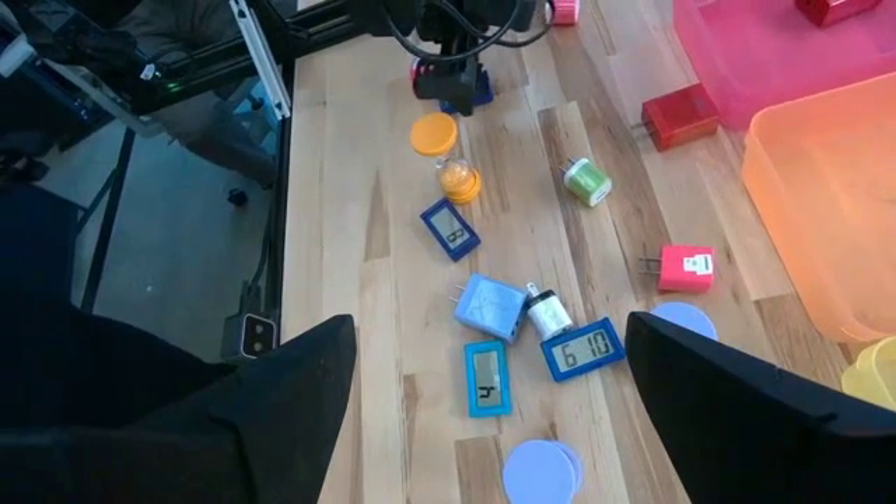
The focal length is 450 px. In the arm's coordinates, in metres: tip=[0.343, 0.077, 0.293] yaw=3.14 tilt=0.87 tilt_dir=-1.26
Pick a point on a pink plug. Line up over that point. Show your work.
Pink plug: at (685, 266)
Going straight down, the gripper lands at: (597, 429)
Offset right in the image ≈ 0.086 m
Offset up in the image ≈ 0.116 m
Image right, in the arm's axes = (cos(yaw), sin(yaw)) = (cos(3.14), sin(3.14)) = (-1.000, 0.002)
Image up, in the arm's axes = (-sin(yaw), cos(yaw)) = (-0.002, -1.000)
Move = offset right × image right + offset up × image up = 0.086 × (-1.000, 0.002) + 0.116 × (-0.002, -1.000) = (-0.086, -0.116) m
Target = tip + move = (0.343, 0.077) + (-0.086, -0.116) = (0.257, -0.039) m
Distance to move = √((-0.086)² + (-0.116)²) = 0.144 m
Lined up to begin with (within 0.02 m)? 0.144 ≥ 0.02, so no
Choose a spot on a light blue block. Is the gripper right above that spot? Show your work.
Light blue block: at (489, 303)
Going straight down, the gripper lands at: (597, 429)
Offset right in the image ≈ -0.077 m
Offset up in the image ≈ 0.105 m
Image right, in the arm's axes = (cos(yaw), sin(yaw)) = (cos(3.14), sin(3.14)) = (-1.000, 0.002)
Image up, in the arm's axes = (-sin(yaw), cos(yaw)) = (-0.002, -1.000)
Move = offset right × image right + offset up × image up = -0.077 × (-1.000, 0.002) + 0.105 × (-0.002, -1.000) = (0.077, -0.105) m
Target = tip + move = (0.343, 0.077) + (0.077, -0.105) = (0.420, -0.028) m
Distance to move = √(0.077² + (-0.105)²) = 0.130 m
Lined up (within 0.02 m)? 0.130 ≥ 0.02, so no
